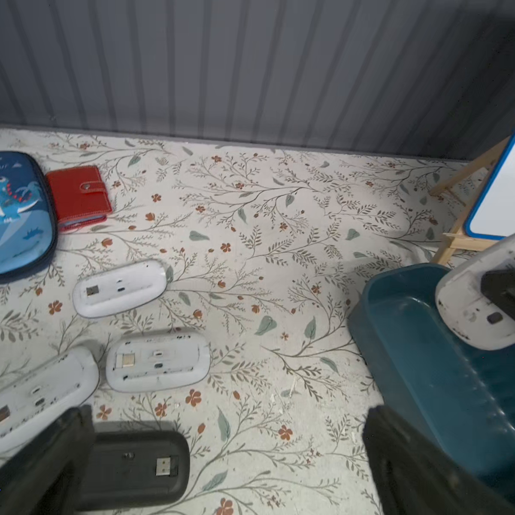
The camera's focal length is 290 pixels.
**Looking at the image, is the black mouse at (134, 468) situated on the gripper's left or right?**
My answer: left.

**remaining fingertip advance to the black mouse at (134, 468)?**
Approx. 9.0 cm.

